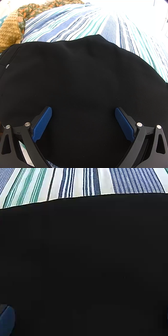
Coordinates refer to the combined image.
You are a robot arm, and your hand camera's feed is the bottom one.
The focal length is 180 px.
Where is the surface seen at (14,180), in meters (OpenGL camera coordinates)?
(-0.115, 0.117, -0.268)

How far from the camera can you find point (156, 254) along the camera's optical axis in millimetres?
137

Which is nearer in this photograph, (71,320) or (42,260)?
(71,320)

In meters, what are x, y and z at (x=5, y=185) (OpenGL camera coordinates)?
(-0.131, 0.110, -0.268)

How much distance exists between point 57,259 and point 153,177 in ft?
0.51

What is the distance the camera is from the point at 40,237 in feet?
0.54

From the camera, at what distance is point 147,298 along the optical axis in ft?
0.40

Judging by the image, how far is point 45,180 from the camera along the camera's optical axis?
24.4cm

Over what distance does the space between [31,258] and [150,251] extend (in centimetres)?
10.0

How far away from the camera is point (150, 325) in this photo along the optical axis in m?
0.11

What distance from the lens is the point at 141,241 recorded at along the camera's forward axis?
5.74 inches

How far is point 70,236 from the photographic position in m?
0.16

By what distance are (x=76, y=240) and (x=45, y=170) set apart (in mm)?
164

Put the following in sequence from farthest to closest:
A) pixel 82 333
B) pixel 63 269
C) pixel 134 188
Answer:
pixel 134 188 > pixel 63 269 > pixel 82 333

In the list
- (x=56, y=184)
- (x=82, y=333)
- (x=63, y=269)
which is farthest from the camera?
(x=56, y=184)

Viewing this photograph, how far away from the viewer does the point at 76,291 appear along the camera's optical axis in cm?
13.3

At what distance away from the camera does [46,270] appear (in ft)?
0.48

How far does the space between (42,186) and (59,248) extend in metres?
0.13

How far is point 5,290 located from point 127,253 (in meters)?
0.11

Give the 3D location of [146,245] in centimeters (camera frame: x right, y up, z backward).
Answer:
(5.1, 0.6, -14.3)

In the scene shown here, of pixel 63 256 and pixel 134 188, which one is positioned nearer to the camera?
pixel 63 256

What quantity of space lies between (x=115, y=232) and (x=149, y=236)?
2.9 centimetres

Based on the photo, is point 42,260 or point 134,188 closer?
point 42,260
